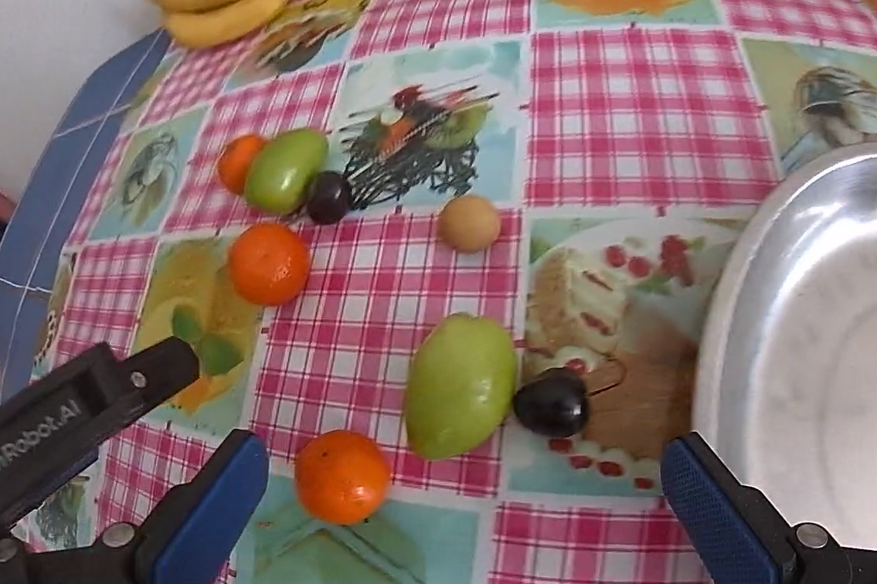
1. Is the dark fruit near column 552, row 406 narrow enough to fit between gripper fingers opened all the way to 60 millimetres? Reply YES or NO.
YES
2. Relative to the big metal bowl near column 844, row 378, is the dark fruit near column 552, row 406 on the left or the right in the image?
left
